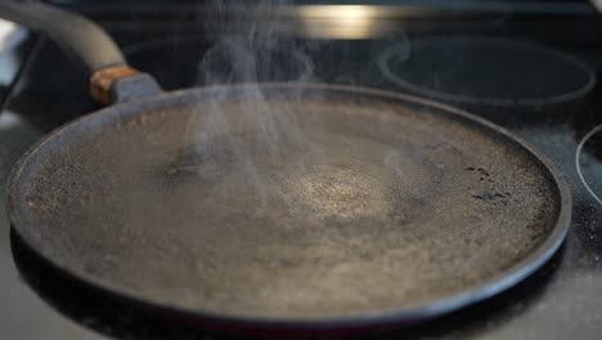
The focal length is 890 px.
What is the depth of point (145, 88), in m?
0.543
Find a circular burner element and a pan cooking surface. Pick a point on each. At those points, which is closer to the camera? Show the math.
Circular burner element: at (486, 71), depth ~ 64.9 cm
Pan cooking surface: at (287, 201), depth ~ 46.3 cm
Compare the depths: 46.3 < 64.9
Closer to the camera: pan cooking surface
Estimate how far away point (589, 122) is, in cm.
56.2
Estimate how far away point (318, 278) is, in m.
0.406
